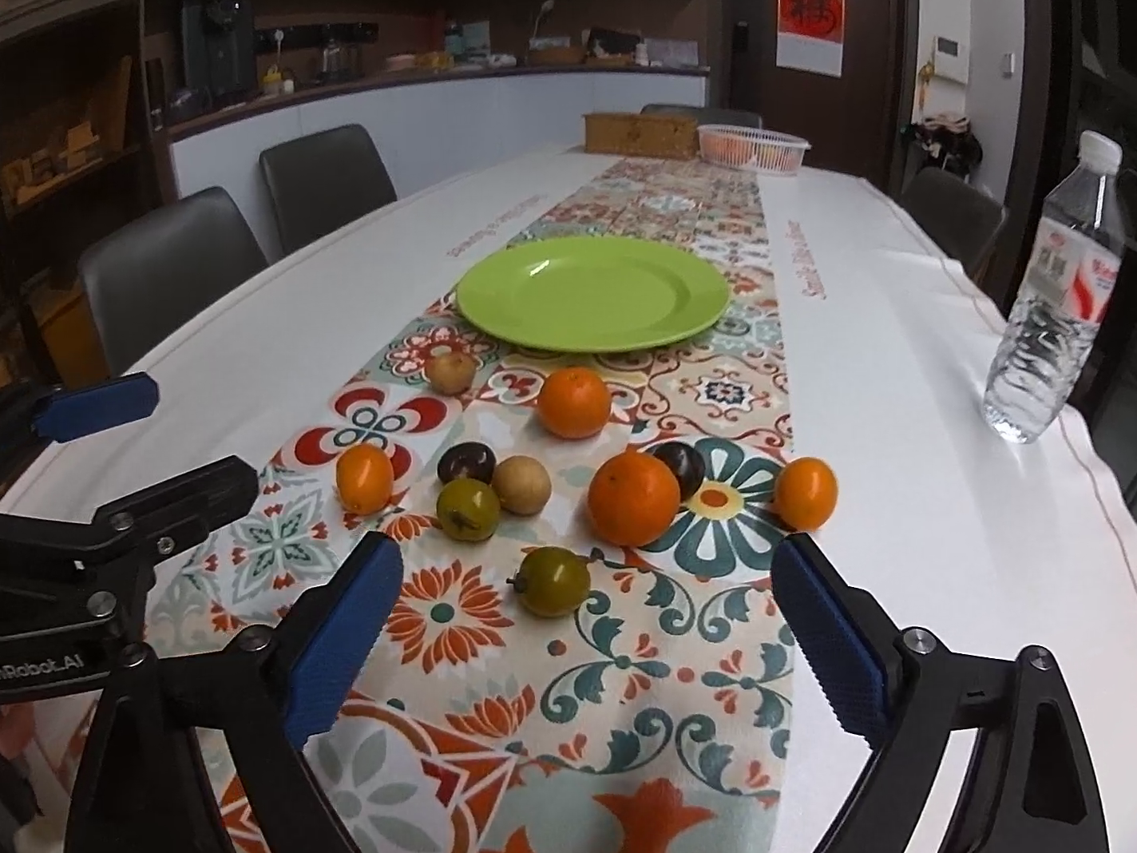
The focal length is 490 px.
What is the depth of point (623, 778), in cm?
12.8
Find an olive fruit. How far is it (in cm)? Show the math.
Location: (466, 458)
Edges: (437, 463), (496, 462)
Size in the image = sqrt((496 - 437)**2 + (463 - 462)**2) = 59 px
Real size ~ 2.8 cm
Depth = focal length * real size / size in the image = 490 * 2.8 / 59 = 23.3 cm
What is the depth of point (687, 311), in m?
0.364
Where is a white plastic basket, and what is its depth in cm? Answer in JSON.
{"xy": [763, 151], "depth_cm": 93.1}
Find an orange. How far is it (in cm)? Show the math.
Location: (572, 403)
Edges: (536, 402), (611, 402)
Size in the image = 611 - 536 = 75 px
Real size ~ 3.9 cm
Depth = focal length * real size / size in the image = 490 * 3.9 / 75 = 25.5 cm
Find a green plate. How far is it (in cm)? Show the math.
Location: (568, 291)
Edges: (457, 294), (728, 294)
Size in the image = 728 - 457 = 271 px
Real size ~ 21.4 cm
Depth = focal length * real size / size in the image = 490 * 21.4 / 271 = 38.7 cm
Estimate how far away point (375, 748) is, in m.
0.130
